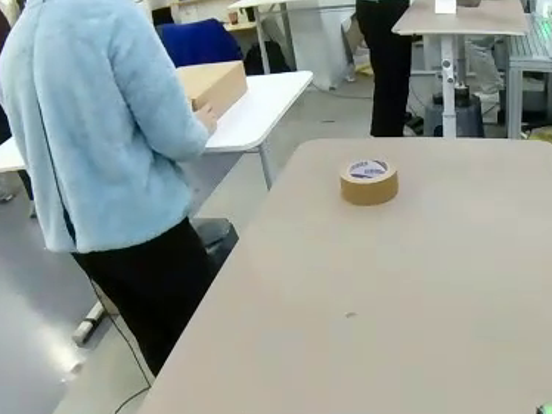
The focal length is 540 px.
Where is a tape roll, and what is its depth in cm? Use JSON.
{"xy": [368, 181], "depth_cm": 96.0}
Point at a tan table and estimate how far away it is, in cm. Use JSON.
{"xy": [442, 361], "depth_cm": 67.0}
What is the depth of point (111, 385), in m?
1.880
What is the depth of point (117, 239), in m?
1.020
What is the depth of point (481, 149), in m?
1.111
